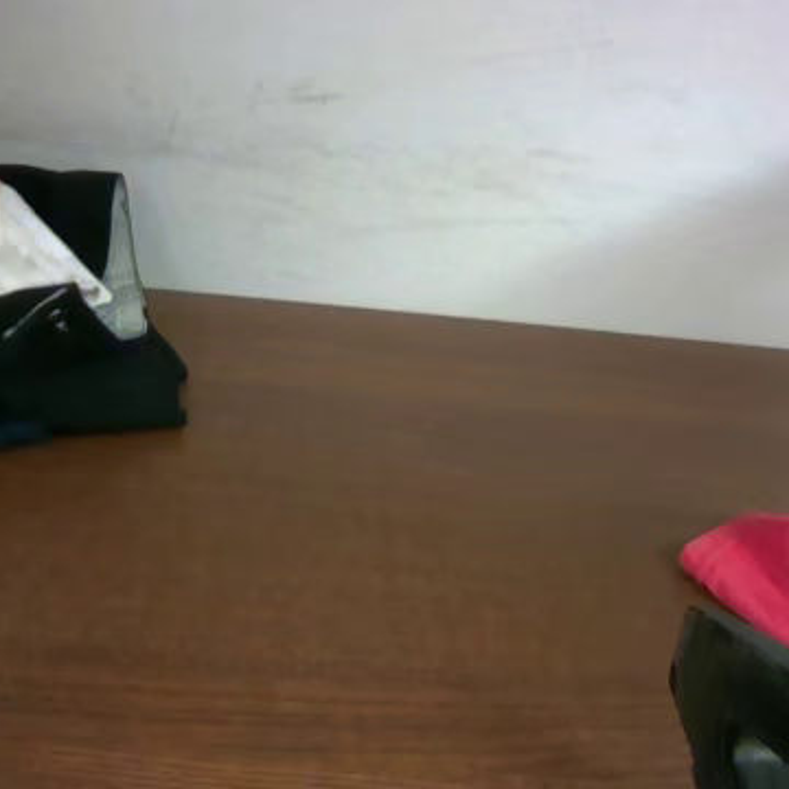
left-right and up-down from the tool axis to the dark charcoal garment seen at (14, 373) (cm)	18.3 to the left; 9.3 down
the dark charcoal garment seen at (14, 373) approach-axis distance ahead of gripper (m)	0.296
